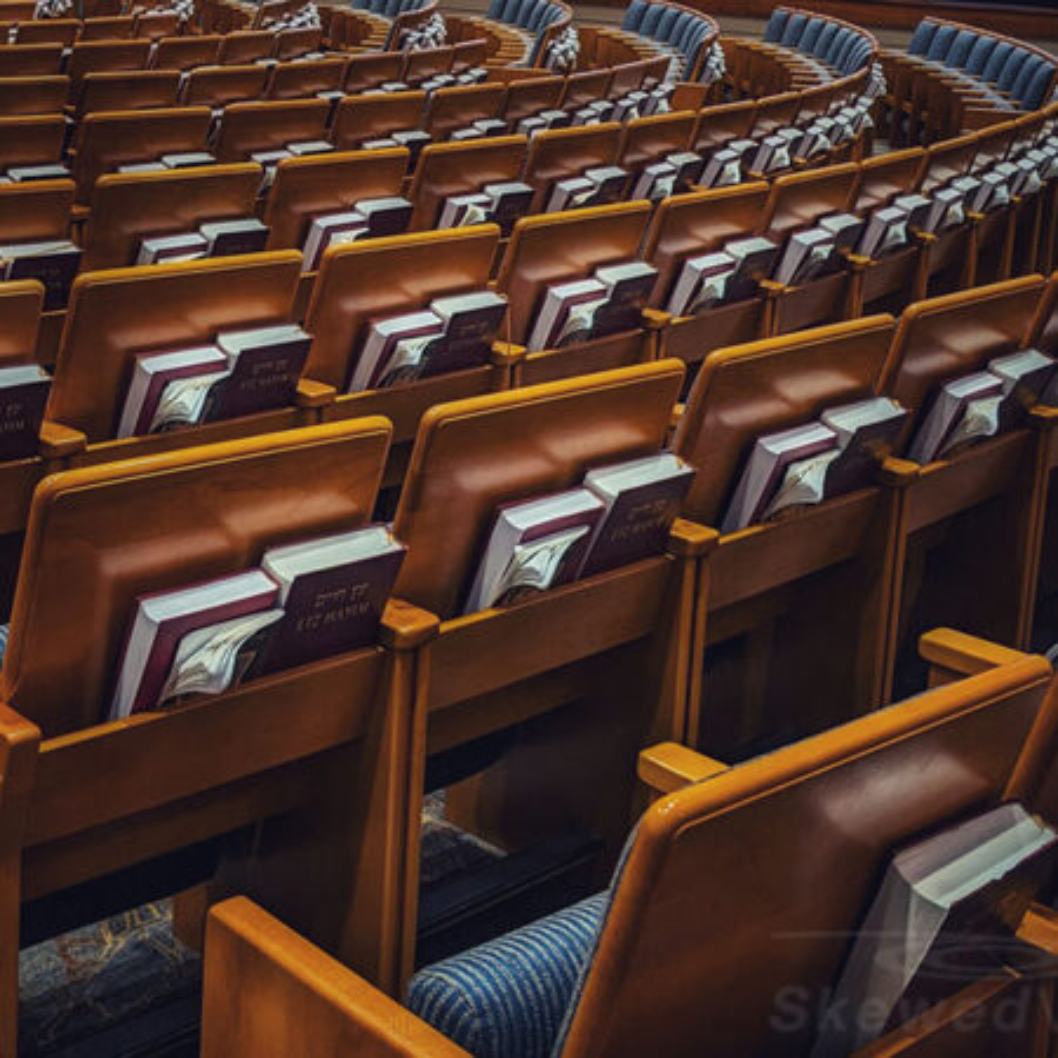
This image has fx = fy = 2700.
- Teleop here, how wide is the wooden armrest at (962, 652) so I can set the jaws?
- about 0.2 ft
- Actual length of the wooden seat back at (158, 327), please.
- about 1.6 ft
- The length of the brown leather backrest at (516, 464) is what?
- about 1.8 ft
